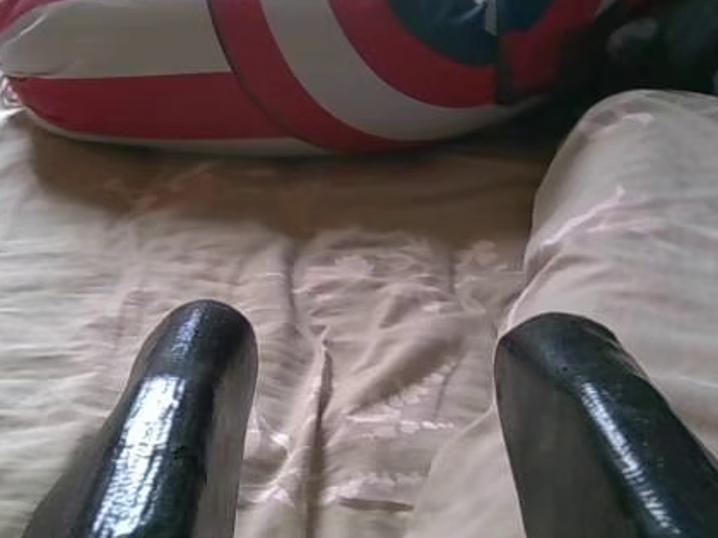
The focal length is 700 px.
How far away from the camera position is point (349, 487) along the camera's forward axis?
390 millimetres

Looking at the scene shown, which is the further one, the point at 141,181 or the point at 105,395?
the point at 141,181

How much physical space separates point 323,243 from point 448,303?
13.0cm

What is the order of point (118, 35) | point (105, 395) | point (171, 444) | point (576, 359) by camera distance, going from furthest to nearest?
point (118, 35) → point (105, 395) → point (576, 359) → point (171, 444)

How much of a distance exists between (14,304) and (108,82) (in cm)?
25.1

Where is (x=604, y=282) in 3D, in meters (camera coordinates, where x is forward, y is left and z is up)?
(0.408, -0.142, -0.009)

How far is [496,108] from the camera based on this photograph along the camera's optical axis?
0.710 m

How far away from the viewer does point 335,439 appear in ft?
1.373

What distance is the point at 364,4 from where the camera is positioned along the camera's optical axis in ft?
2.072

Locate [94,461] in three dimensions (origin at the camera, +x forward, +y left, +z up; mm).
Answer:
(63, 25, -18)

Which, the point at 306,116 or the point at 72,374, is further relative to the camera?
the point at 306,116

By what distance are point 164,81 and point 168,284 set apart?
0.708ft

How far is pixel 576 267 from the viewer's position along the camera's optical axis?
0.438m

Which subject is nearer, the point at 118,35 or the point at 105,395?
the point at 105,395

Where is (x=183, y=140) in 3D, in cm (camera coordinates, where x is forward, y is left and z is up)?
(69.7, 17.9, 12.9)

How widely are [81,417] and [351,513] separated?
0.587 feet

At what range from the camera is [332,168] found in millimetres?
714

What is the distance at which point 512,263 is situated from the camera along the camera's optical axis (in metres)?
0.604

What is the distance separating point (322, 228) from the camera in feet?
2.082

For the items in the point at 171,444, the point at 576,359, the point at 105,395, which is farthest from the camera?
the point at 105,395

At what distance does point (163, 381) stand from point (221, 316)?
0.020 meters

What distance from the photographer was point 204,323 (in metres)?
0.088

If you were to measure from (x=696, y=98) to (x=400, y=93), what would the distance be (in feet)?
0.858
